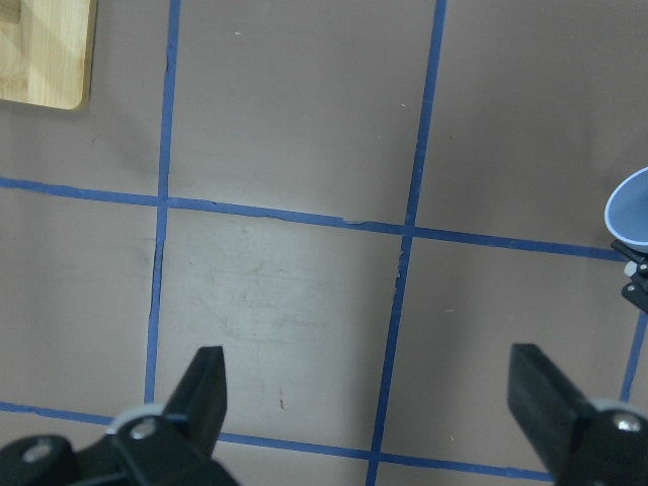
What distance is the point at column 39, row 333 from the camera at?
486 mm

In the actual world, the point at column 443, row 312 is how far from the point at column 86, row 35?
428 mm

What's the depth to the point at column 327, row 101?
444 mm

From where this photo was taken, how far away is the point at column 443, row 312?
469 mm

How far does the point at column 83, row 272 lie from the point of view of this shot?
475 mm

